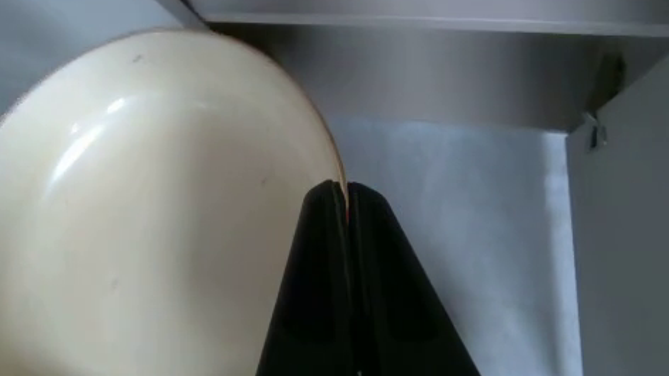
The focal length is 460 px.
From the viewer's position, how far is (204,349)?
0.537 feet

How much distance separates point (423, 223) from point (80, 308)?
66.2 cm

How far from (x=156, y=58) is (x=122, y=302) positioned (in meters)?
0.093

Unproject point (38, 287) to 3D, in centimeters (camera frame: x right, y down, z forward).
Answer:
(-11.2, 3.8, 16.8)

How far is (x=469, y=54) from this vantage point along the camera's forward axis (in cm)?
68.8

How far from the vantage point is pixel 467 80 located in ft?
2.258

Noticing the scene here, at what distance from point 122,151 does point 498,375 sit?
0.737 m

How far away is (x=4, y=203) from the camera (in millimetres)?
168

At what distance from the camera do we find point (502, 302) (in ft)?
2.461

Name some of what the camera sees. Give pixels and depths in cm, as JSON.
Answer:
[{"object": "shallow bowl", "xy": [128, 240], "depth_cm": 17.7}]

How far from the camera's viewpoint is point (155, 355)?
165mm

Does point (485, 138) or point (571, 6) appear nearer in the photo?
point (571, 6)

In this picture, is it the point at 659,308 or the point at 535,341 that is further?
the point at 535,341

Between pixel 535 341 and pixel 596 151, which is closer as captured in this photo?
pixel 596 151

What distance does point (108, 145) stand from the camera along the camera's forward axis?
0.597 ft

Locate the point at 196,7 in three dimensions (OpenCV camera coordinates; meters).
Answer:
(-0.137, -0.178, 0.459)

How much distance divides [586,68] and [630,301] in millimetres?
347

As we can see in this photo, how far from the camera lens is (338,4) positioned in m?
0.429
